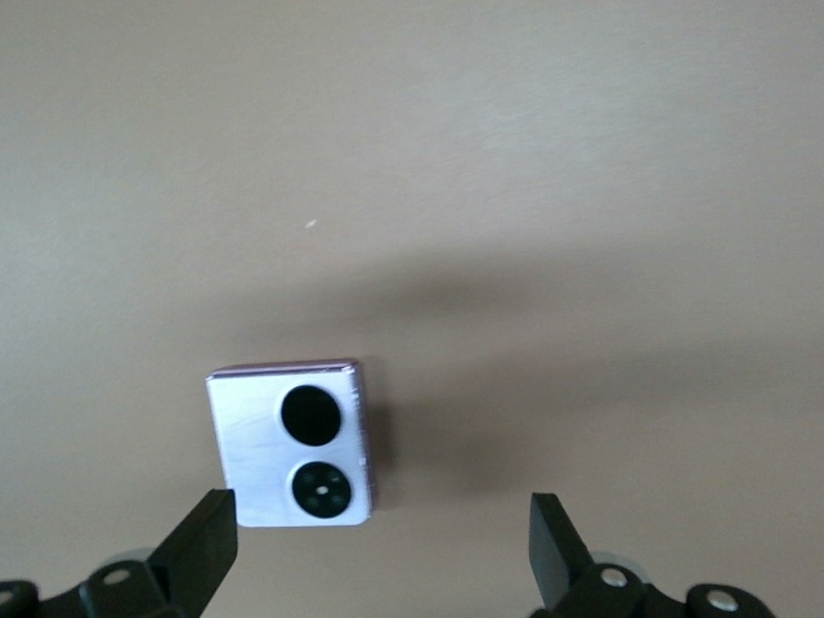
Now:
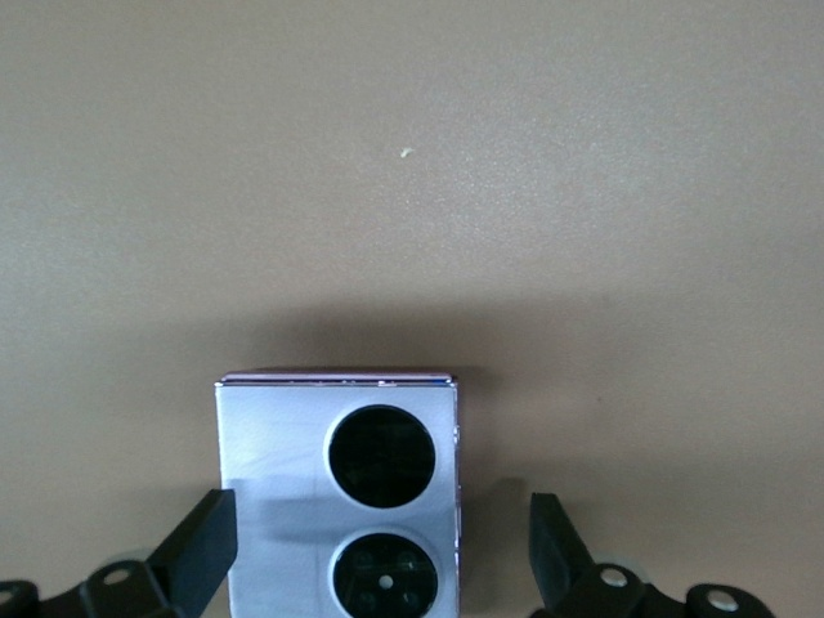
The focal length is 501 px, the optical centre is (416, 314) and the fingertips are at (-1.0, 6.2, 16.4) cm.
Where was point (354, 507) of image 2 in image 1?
[298, 447]
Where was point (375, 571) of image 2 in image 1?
[315, 484]
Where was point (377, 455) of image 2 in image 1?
[309, 413]
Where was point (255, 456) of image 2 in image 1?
[237, 419]
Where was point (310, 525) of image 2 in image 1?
[273, 459]
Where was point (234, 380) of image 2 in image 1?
[219, 374]
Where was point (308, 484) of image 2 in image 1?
[269, 435]
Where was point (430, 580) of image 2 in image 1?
[348, 488]
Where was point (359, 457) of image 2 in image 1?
[298, 415]
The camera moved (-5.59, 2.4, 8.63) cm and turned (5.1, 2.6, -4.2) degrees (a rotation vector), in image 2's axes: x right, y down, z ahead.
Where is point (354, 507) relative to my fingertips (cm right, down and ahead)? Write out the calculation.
In image 1: (298, 447)
Lens distortion: small
Without the rotation = (298, 447) rotated by (-5.1, -2.6, 4.2) degrees = (259, 488)
Disparity in x = 259 - 354 = -95 px
Pixels from centre = 259 - 416 = -157 px
Depth = (focal length * move right - pixels from centre * move ahead) / disparity = (501 * (-5.59) - (-157) * 8.63) / (-95) = (-2800.59 - (-1354.91)) / (-95) = -1445.68 / (-95) = 15.2 cm
Right of the camera = (x - centre x) * depth / focal length = (354 - 416) * 15.2 / 501 = -1.9 cm
Down from the camera = (y - centre y) * depth / focal length = (507 - 314) * 15.2 / 501 = 5.9 cm
Offset = (right, down, depth) - fingertips = (-1.9, 5.9, 15.2) - (-1.0, 6.2, 16.4) = (-0.9, -0.3, -1.2) cm
If I closed now, would that point be between the fingertips? yes
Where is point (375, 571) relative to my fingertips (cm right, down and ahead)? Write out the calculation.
In image 1: (315, 484)
Lens distortion: small
Without the rotation = (315, 484) rotated by (-5.1, -2.6, 4.2) degrees = (273, 528)
Disparity in x = 273 - 375 = -102 px
Pixels from centre = 273 - 416 = -143 px
Depth = (focal length * move right - pixels from centre * move ahead) / disparity = (501 * (-5.59) - (-143) * 8.63) / (-102) = (-2800.59 - (-1234.09)) / (-102) = -1566.5 / (-102) = 15.4 cm
Right of the camera = (x - centre x) * depth / focal length = (375 - 416) * 15.4 / 501 = -1.3 cm
Down from the camera = (y - centre y) * depth / focal length = (571 - 314) * 15.4 / 501 = 7.9 cm
Offset = (right, down, depth) - fingertips = (-1.3, 7.9, 15.4) - (-1.0, 6.2, 16.4) = (-0.3, 1.7, -1.0) cm
If I closed now, would that point be between the fingertips? maybe
